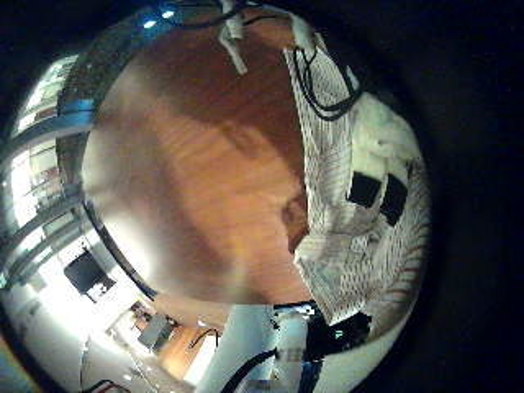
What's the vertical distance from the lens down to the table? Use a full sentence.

The camera is 15 centimetres above the table.

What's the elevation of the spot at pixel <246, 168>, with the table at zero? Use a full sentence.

Relative to the table, the height of the spot at pixel <246, 168> is 0 centimetres.

